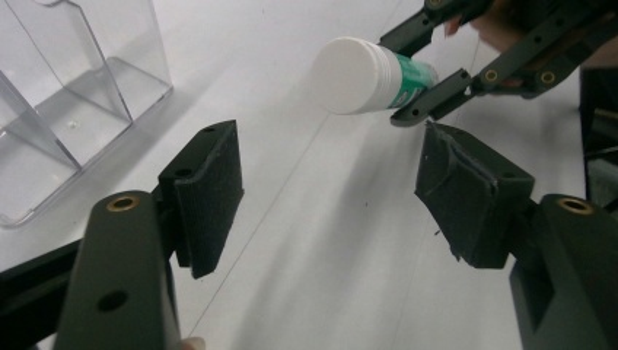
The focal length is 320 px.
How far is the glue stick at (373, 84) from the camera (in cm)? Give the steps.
Physical span ≈ 2.4 cm
Opposite edges: (373, 44), (373, 110)
Apparent span = 110 - 44 = 66 px
Distance from the camera = focal length × physical span / apparent span = 320 × 2.4 / 66 = 11.6 cm
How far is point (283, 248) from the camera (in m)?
0.178
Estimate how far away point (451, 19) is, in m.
0.170
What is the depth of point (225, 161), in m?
0.097
